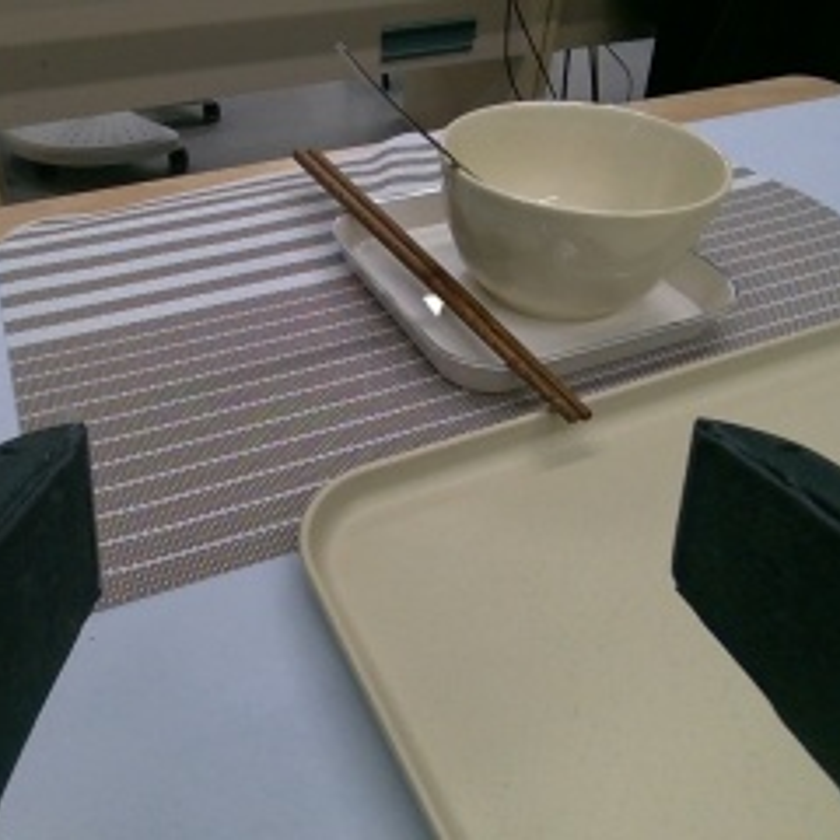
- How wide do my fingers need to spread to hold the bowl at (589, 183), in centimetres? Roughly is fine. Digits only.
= 10
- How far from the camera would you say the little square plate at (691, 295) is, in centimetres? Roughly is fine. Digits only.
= 35
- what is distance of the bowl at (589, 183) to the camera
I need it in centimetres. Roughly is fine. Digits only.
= 37
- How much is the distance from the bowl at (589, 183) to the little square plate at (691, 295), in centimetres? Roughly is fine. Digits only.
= 7
